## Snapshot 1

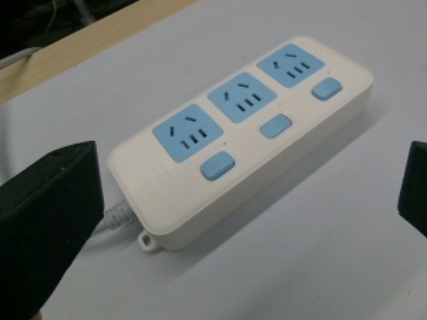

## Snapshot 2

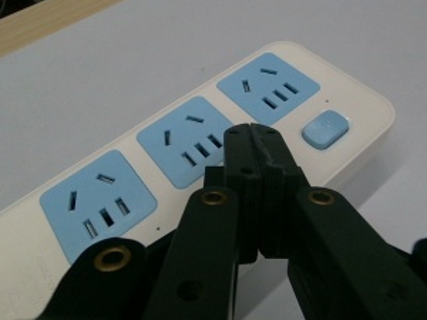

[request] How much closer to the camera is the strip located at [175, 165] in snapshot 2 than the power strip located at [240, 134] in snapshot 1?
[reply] 0.064m.
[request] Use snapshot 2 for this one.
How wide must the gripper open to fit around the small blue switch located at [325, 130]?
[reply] Roughly 0.012m.
